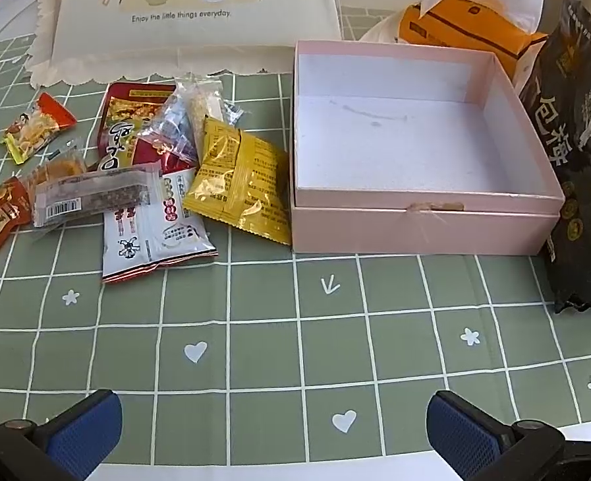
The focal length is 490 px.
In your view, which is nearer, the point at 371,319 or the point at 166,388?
the point at 166,388

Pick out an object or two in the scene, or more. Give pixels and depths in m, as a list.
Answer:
- pink box (418, 222): 0.344 m

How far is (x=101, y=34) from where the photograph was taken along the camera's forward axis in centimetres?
51.9

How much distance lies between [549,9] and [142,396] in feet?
3.55

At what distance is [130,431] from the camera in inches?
11.26

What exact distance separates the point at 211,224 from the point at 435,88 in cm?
26.9

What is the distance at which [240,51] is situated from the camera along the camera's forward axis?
51.1cm

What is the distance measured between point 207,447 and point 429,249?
0.707 ft

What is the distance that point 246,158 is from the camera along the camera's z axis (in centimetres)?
37.6

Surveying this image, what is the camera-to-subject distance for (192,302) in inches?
13.60

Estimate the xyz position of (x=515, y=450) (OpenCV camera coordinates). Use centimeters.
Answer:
(4.1, 3.8, 7.8)

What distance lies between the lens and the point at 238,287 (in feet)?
1.16

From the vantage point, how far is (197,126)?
16.13 inches

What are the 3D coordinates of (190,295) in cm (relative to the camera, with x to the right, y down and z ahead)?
(-7.6, 3.9, 34.9)

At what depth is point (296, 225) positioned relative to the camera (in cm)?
34.4

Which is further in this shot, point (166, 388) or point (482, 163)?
point (482, 163)

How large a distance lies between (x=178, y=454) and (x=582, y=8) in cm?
45.0

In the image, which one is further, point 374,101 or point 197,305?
point 374,101
